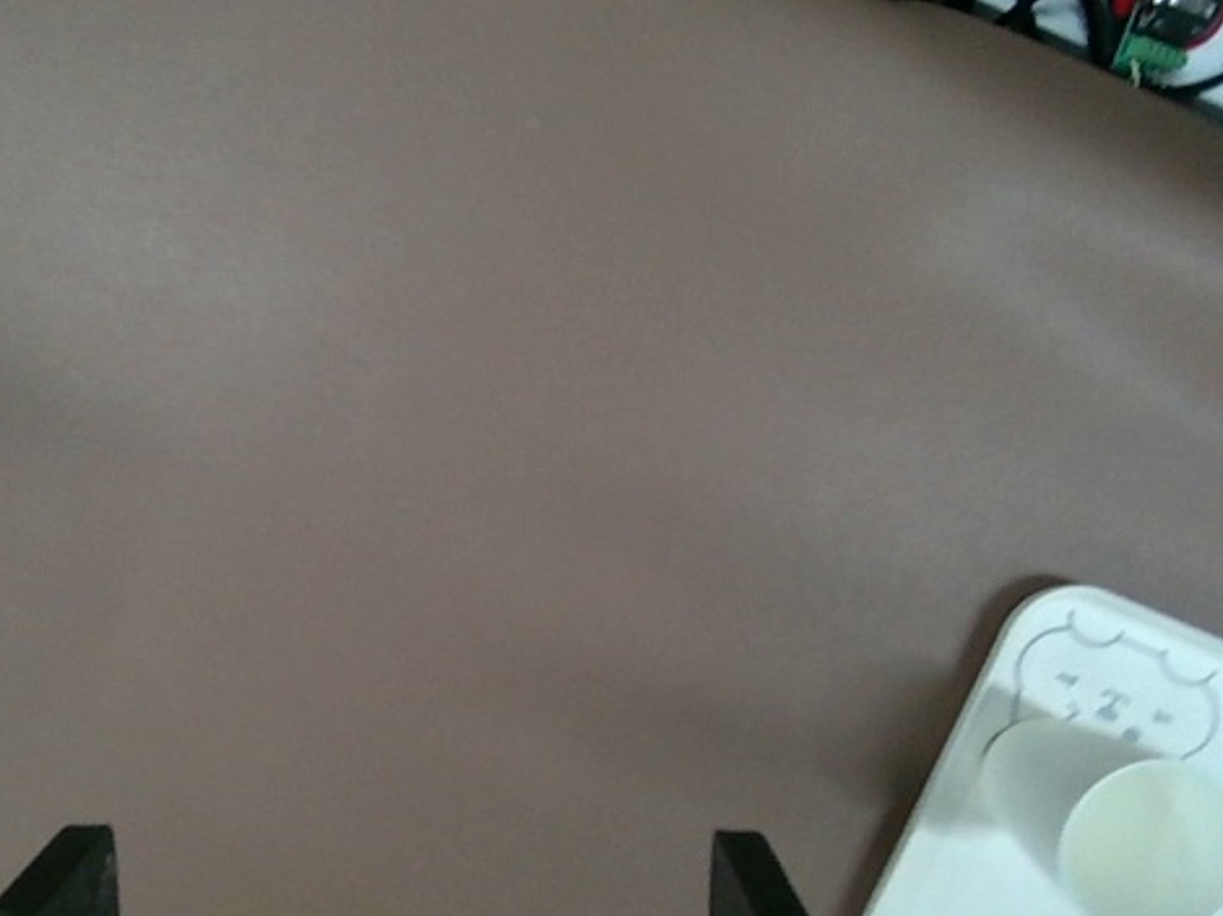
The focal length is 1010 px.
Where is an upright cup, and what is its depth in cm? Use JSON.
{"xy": [1146, 847], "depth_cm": 39.1}
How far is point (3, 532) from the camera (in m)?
0.462
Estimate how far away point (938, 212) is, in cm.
44.9
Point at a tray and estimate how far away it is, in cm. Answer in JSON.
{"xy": [938, 883], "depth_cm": 47.8}
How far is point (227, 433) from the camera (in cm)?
45.8
